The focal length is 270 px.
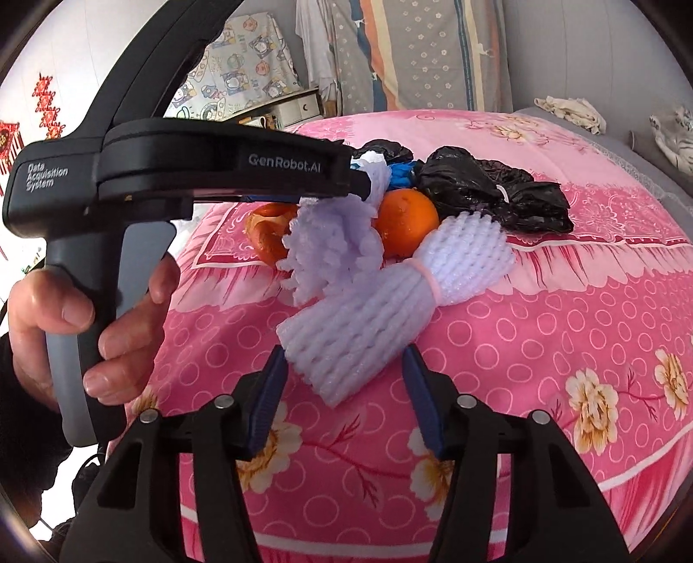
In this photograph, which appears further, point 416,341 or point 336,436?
point 416,341

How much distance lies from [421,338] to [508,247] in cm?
8.3

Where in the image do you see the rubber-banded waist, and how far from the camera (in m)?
(427,277), 0.135 m

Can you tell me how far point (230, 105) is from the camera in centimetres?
199.5

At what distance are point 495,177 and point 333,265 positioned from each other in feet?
0.580

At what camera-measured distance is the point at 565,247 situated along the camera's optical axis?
0.559ft

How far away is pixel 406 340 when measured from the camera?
0.409ft

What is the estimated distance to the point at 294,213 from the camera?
18.8 centimetres

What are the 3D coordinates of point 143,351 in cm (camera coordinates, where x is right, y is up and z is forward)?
(-9.8, -3.3, 9.7)

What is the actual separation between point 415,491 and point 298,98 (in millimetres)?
3058

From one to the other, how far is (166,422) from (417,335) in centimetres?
11.8

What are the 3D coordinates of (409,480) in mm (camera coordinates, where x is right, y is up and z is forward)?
(26, -84, 88)

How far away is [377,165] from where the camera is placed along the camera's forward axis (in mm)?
168

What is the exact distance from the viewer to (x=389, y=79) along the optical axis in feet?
5.724

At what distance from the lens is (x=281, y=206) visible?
186 millimetres

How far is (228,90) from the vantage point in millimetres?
1897

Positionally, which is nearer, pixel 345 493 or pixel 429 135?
pixel 345 493

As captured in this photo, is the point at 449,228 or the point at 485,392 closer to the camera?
the point at 485,392
